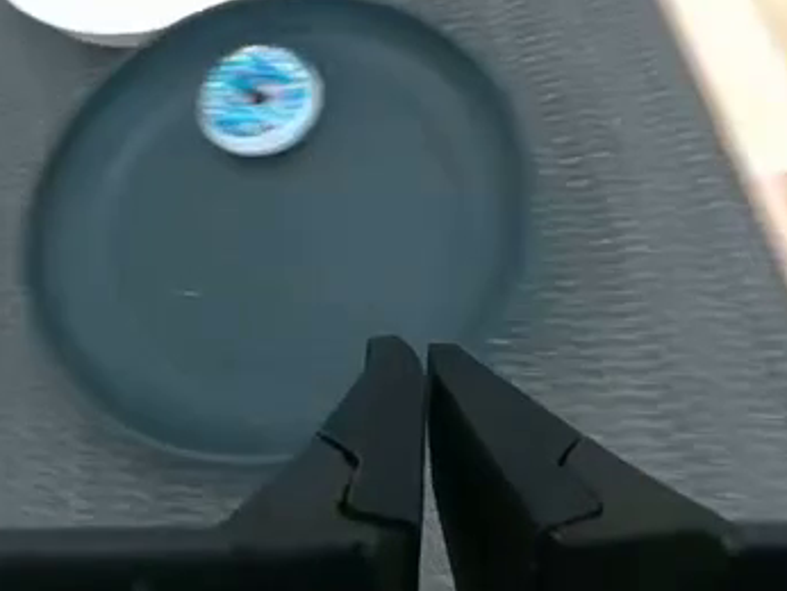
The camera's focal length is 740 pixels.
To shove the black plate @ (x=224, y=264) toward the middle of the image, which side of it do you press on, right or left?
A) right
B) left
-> B
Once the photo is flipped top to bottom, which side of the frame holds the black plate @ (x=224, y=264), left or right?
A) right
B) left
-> B
